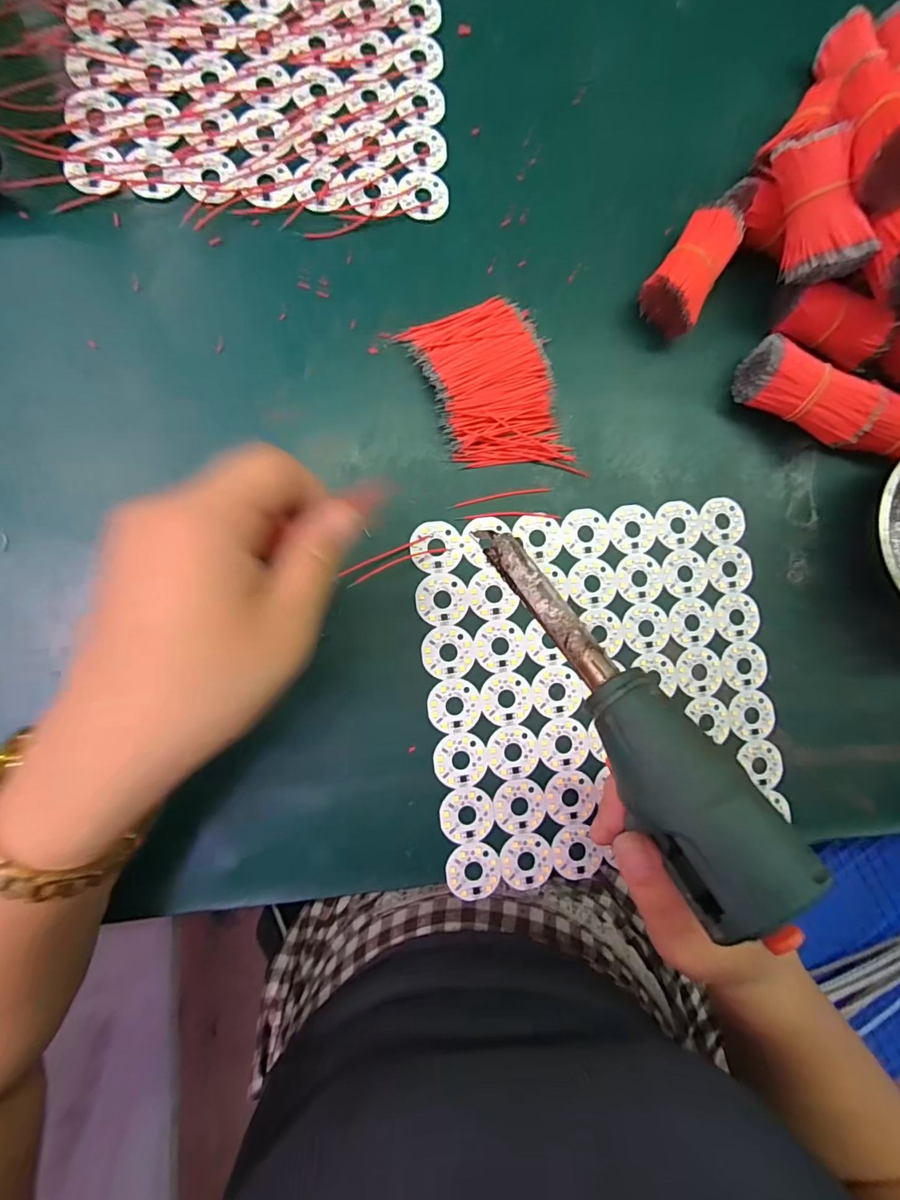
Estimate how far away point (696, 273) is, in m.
0.280
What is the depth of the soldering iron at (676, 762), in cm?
19.3
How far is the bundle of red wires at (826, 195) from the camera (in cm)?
27.6
